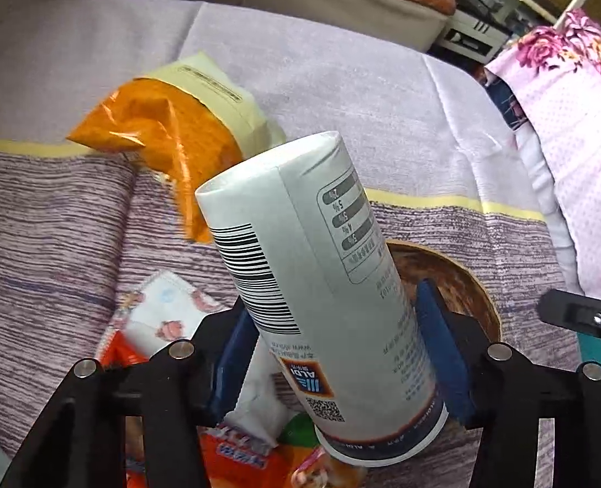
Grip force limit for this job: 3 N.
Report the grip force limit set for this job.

The grip force limit is 3 N.

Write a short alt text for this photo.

A gripper holds a white cylindrical container with an ALDI logo above a cloth-covered surface with snack packets and a brown bowl.

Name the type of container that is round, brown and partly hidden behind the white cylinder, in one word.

Bowl

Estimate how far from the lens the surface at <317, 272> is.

~78 millimetres

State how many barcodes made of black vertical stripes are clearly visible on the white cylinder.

Just one

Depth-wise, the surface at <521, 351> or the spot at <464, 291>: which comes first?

The spot at <464, 291>

